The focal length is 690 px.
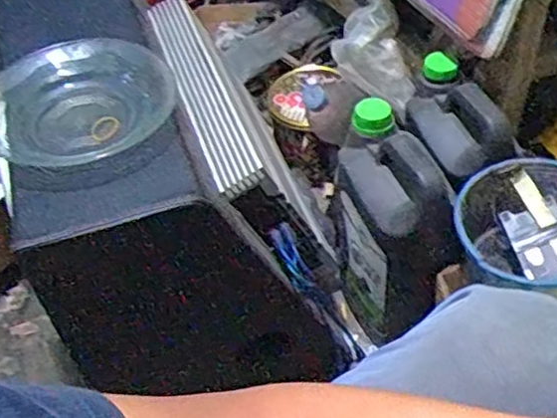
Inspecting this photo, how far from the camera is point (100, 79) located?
833 millimetres

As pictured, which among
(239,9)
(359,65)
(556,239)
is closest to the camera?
(556,239)

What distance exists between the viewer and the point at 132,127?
0.746m

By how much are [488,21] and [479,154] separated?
0.164 m

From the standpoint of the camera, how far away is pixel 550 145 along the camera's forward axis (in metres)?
0.994

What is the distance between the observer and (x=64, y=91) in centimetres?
81.6

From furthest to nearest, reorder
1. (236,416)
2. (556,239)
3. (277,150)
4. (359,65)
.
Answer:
(277,150) > (359,65) > (556,239) > (236,416)

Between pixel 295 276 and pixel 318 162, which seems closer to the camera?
pixel 295 276

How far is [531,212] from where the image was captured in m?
0.824

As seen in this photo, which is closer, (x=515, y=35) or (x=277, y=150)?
(x=515, y=35)

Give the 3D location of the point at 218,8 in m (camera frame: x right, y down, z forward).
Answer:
(-0.138, -0.461, 1.590)

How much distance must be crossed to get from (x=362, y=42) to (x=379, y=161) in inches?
11.80

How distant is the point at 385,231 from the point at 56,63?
1.448 ft

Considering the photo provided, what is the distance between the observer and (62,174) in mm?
724

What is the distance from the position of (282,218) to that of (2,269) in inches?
19.66

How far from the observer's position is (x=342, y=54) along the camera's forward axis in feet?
3.583

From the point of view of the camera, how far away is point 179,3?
1.116m

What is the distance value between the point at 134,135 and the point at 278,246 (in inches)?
8.78

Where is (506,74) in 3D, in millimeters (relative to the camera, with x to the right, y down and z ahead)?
(312, -184, 939)

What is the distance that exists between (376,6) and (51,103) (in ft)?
1.757

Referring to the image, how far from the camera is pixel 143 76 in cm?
83.2

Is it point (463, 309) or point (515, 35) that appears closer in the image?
point (463, 309)

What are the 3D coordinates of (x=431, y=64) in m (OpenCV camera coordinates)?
(0.214, -0.202, 0.962)
